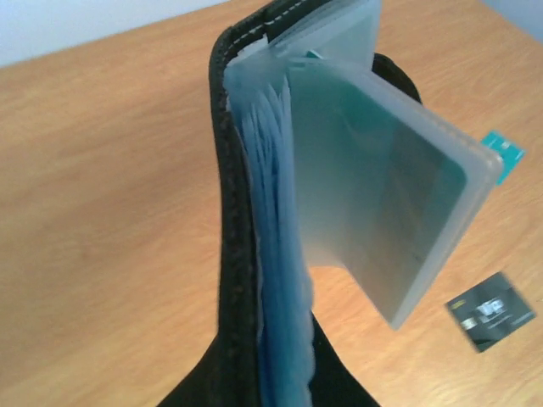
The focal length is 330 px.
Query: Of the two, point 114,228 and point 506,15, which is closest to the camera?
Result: Point 114,228.
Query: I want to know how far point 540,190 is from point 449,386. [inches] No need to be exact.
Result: 11 in.
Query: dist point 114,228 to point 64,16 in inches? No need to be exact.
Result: 13 in.
